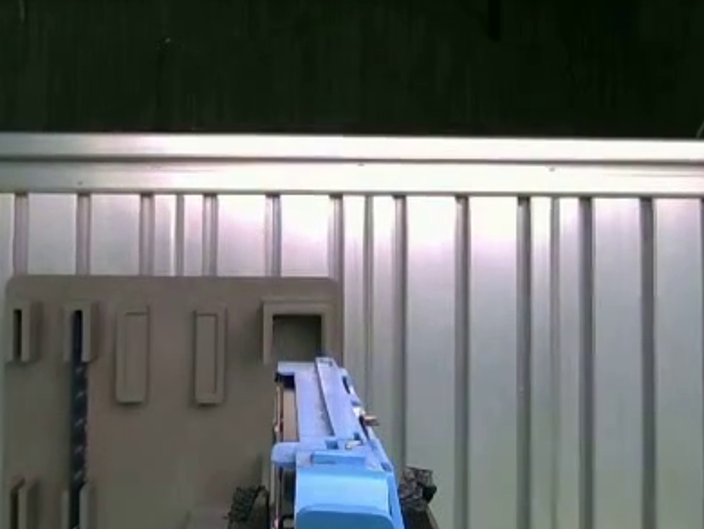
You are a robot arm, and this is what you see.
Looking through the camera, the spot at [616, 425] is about 47 centimeters away.
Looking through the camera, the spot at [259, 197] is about 45 centimeters away.
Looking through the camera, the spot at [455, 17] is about 126 centimeters away.
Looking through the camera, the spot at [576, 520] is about 47 centimeters away.
